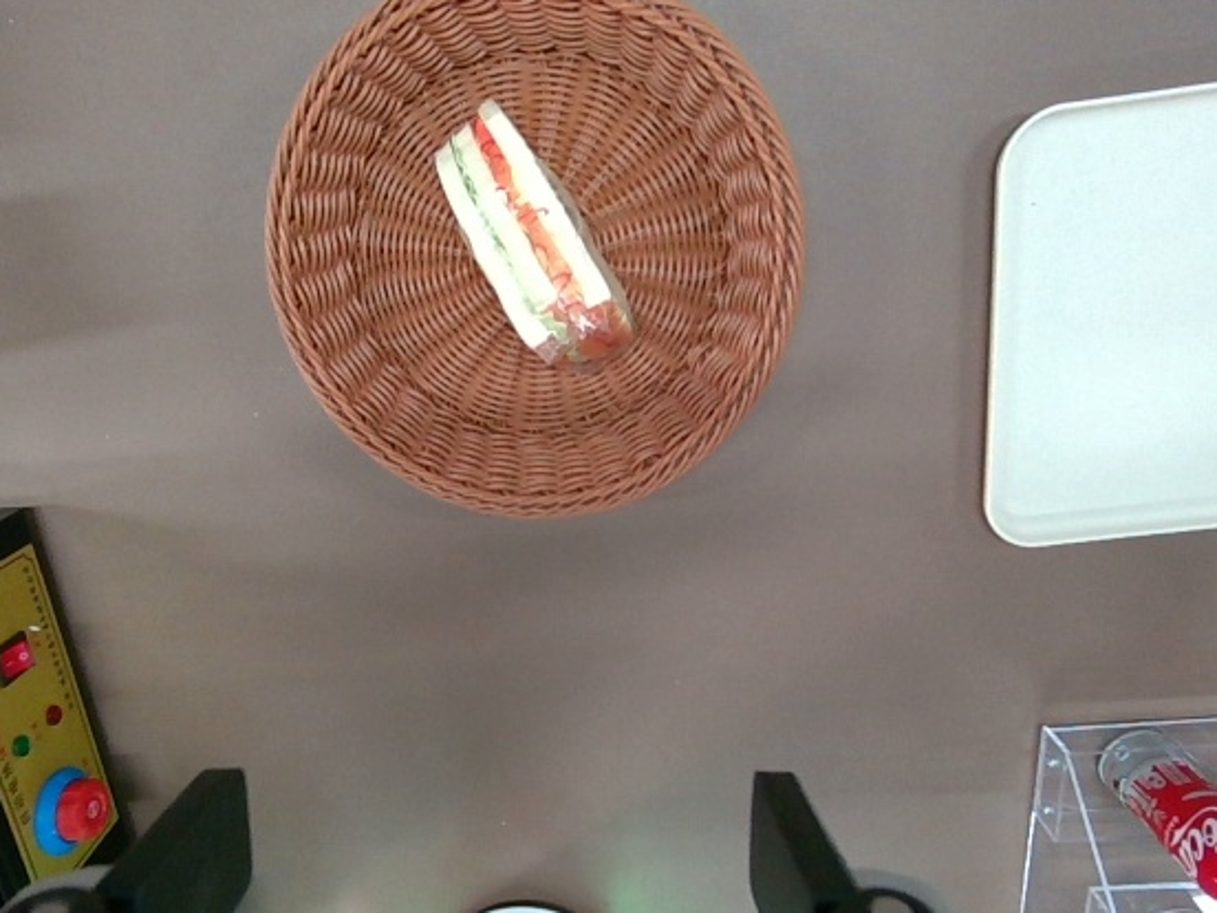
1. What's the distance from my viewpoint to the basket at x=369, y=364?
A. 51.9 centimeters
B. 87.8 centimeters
A.
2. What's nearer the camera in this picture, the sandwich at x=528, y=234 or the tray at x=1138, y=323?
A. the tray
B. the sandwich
B.
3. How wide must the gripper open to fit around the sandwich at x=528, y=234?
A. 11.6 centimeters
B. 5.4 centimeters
B.
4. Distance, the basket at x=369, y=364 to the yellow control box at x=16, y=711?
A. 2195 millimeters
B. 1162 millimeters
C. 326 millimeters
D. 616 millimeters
C.
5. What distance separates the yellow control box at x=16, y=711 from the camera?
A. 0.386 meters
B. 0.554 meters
B.
